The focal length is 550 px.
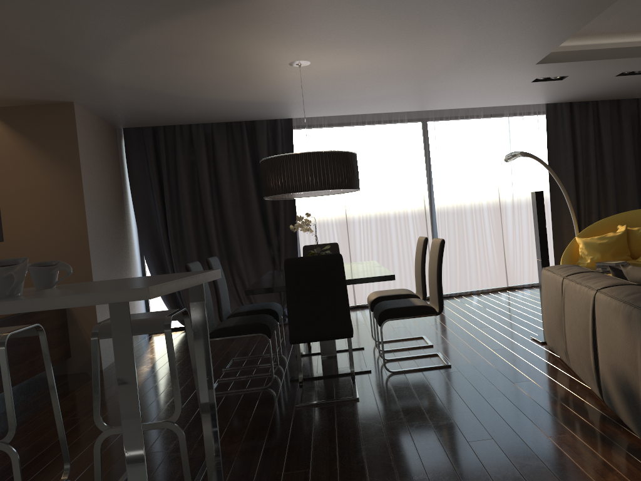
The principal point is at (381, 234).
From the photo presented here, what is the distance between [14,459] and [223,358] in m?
2.78

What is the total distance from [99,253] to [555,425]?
452cm

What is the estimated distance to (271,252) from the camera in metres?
7.14

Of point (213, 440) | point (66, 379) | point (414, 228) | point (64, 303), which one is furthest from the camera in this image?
point (414, 228)

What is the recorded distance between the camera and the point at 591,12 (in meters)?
3.97

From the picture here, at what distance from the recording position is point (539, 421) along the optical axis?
2.93 metres

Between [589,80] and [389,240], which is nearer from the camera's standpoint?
[589,80]

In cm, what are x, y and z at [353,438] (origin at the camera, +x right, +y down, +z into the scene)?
(-15, 109, 294)

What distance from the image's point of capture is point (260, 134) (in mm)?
6896

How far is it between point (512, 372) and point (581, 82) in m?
3.87

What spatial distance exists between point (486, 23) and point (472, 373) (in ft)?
8.29

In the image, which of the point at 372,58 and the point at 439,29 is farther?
the point at 372,58

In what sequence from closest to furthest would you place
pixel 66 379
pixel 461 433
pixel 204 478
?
pixel 204 478 → pixel 461 433 → pixel 66 379

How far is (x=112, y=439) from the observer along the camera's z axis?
3.26 meters

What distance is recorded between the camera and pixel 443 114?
25.0 ft

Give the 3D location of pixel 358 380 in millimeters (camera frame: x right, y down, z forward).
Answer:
(-162, 1061, 4019)

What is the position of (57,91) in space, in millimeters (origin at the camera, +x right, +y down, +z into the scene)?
(-2764, -1225, 4712)

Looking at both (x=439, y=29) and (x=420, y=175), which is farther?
(x=420, y=175)

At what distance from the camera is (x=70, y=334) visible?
511cm

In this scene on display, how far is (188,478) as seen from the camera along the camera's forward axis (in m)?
2.45

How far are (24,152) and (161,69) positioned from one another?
1765mm

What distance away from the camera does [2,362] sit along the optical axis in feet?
7.88

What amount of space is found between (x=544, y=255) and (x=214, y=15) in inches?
123
